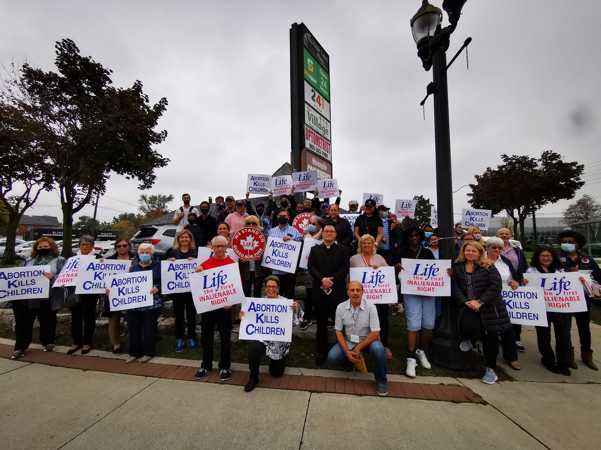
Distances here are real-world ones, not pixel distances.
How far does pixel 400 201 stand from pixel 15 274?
36.9 ft

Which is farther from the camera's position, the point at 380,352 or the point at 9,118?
the point at 9,118

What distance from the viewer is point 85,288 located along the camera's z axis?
461 cm

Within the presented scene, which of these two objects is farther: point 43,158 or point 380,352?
point 43,158

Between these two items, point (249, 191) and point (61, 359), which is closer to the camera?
point (61, 359)

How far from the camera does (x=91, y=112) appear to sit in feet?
54.9

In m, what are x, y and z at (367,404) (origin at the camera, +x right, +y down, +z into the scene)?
(0.80, 2.13, 3.22)

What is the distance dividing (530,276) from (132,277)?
6.43 m

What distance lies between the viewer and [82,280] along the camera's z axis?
4.61m

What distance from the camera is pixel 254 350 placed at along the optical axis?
11.8ft

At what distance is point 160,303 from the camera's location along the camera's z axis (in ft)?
14.9

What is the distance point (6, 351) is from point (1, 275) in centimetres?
157

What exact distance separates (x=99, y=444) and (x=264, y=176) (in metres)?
7.08

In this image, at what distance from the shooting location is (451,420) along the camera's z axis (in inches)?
115

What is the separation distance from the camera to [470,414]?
3.05 metres

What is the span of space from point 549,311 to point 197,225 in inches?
260

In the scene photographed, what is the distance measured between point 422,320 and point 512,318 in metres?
1.33

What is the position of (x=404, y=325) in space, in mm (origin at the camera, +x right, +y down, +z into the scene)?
(2160, 2088, 5621)

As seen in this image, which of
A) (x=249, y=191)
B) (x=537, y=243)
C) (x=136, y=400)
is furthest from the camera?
(x=537, y=243)

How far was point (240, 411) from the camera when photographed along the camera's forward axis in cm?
309

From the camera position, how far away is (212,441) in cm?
266

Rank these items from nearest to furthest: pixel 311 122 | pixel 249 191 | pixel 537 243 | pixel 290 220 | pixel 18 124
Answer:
pixel 290 220
pixel 249 191
pixel 311 122
pixel 18 124
pixel 537 243

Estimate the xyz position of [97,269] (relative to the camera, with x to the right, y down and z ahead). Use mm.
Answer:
(-3510, 775, 4695)
